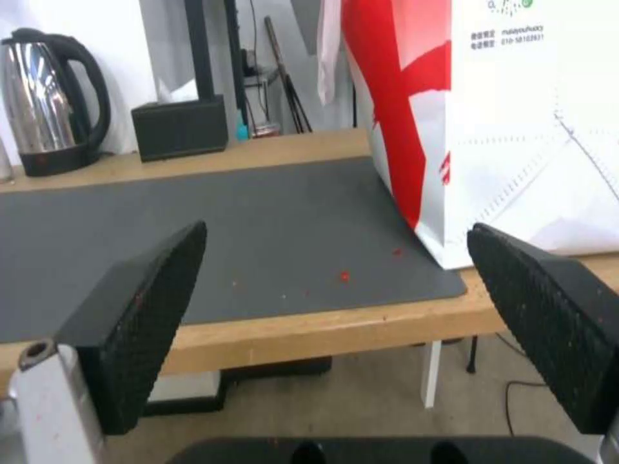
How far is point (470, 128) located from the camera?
27.0cm

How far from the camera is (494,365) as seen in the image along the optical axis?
4.257ft

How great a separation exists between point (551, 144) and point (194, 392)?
1.205 m

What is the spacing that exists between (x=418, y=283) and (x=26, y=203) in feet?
2.230

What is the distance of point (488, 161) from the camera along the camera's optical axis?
27.3 cm

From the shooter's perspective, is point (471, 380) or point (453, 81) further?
point (471, 380)

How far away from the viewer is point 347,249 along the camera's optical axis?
1.144 feet

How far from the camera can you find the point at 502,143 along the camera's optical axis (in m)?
0.269

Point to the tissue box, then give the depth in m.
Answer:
(180, 125), 0.736 m

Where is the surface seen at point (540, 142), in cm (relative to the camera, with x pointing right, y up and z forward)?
(19.6, 5.7, 26.5)

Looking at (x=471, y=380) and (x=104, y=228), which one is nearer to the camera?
(x=104, y=228)

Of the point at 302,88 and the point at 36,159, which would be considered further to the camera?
the point at 302,88

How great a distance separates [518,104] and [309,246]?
0.732 ft

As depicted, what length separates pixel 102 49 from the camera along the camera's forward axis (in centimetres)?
77.6

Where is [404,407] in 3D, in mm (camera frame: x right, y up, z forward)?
(346, -495, 1162)

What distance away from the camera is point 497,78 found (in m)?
0.260

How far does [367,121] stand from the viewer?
363mm

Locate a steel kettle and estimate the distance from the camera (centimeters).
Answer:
(52, 122), 69.7 centimeters

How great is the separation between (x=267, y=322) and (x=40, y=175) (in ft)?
2.516
